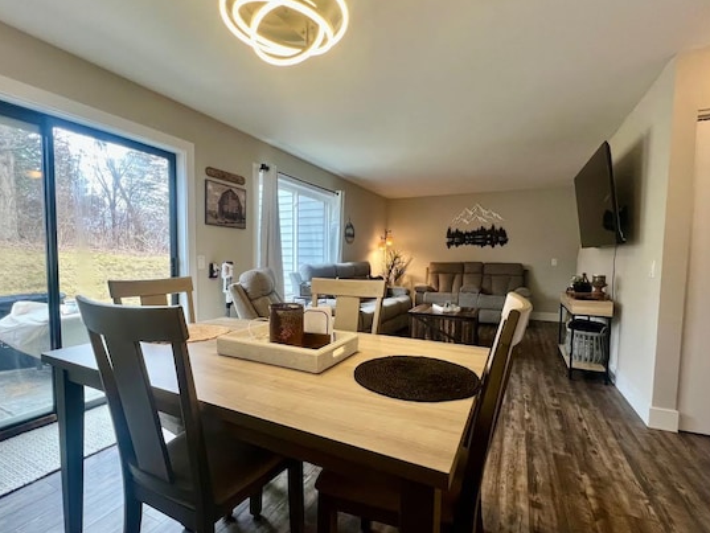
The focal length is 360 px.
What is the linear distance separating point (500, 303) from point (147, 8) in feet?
18.4

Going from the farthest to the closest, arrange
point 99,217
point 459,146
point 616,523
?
point 459,146, point 99,217, point 616,523

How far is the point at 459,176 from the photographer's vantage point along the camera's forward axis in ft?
18.8

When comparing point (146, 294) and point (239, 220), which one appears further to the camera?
point (239, 220)

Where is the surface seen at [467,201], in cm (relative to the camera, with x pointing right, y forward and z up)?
(217, 712, 124)

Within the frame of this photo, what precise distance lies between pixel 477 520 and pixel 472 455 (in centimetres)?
42

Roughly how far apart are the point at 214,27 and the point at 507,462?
2.85m

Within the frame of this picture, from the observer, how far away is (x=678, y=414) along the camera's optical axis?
2.34 meters

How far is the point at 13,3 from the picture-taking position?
5.90 ft

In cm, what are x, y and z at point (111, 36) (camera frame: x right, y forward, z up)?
(-139, 206, 131)

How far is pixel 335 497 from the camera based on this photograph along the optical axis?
100 centimetres

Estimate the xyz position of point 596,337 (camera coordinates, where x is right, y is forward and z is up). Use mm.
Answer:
(2240, 3388, -674)

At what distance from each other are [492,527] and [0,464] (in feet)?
8.02

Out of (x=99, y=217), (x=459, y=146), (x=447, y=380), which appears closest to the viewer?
(x=447, y=380)

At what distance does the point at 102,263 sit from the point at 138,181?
0.71 meters

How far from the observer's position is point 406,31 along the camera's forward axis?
6.70 ft

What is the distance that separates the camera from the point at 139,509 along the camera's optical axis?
3.53 ft

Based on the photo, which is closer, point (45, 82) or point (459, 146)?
point (45, 82)

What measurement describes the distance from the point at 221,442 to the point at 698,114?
3.15 meters

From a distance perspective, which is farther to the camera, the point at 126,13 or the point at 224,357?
the point at 126,13

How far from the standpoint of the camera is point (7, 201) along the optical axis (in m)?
2.06

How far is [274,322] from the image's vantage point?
4.35 feet

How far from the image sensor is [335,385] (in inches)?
42.4
